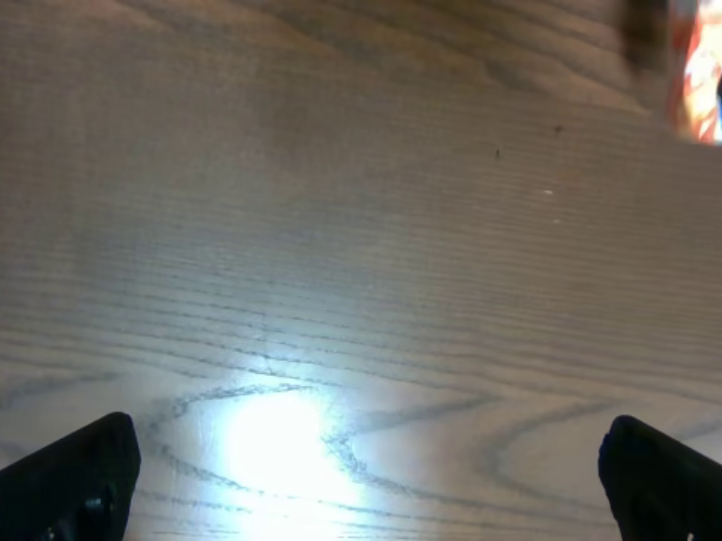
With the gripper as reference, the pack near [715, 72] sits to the right.
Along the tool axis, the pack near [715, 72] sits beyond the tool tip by 0.153 metres.
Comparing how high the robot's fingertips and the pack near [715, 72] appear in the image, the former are lower.
